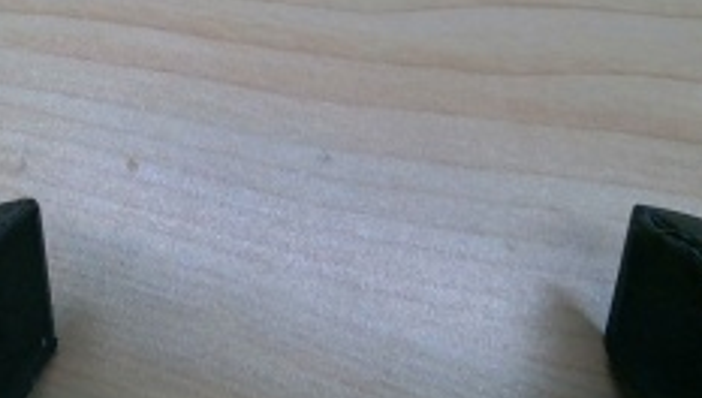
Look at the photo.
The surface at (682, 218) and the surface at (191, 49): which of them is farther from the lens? surface at (191, 49)
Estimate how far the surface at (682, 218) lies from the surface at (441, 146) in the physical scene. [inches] 1.7
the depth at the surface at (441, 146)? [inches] 4.7
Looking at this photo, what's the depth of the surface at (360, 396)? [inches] 3.8
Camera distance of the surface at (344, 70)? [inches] 4.9
